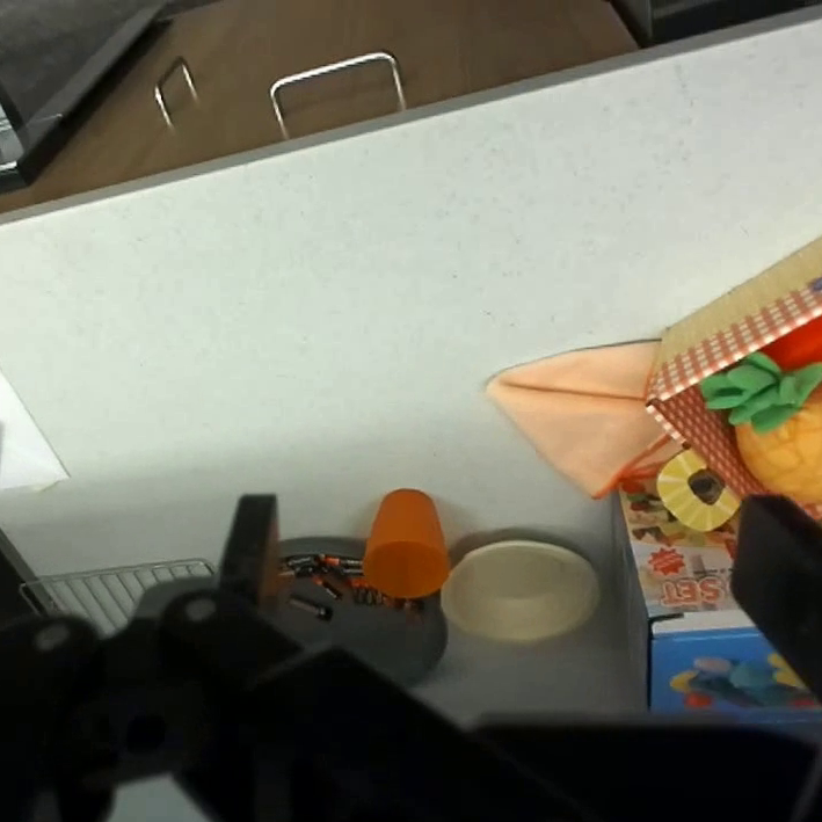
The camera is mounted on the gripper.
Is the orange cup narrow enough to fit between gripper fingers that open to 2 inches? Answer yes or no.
No
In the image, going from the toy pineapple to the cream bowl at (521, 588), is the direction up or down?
Down
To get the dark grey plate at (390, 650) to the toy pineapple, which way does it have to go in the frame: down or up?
Up
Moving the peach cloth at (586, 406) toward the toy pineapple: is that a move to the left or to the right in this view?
Right
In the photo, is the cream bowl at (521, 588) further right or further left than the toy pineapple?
Left
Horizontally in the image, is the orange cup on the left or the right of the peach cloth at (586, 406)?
Left
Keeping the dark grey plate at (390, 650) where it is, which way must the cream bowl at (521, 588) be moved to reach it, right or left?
Left
